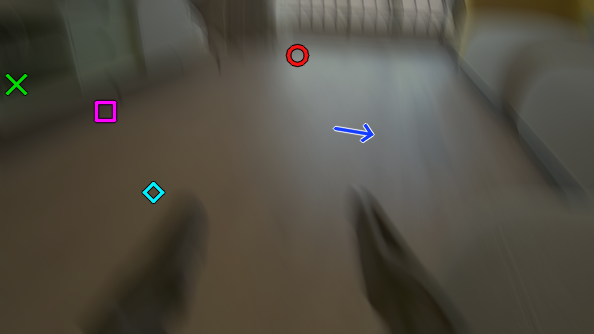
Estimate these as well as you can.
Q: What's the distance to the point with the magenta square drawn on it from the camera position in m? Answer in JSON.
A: {"value_m": 1.66}
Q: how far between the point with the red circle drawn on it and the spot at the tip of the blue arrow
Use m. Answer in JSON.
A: {"value_m": 1.50}
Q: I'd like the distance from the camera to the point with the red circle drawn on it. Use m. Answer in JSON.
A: {"value_m": 2.78}
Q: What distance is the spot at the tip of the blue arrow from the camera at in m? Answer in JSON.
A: {"value_m": 1.49}
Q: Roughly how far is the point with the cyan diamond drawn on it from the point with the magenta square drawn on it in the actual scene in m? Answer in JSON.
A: {"value_m": 0.82}
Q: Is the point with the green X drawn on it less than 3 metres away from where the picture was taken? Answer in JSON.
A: {"value": true}
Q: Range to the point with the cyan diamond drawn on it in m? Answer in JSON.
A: {"value_m": 1.07}
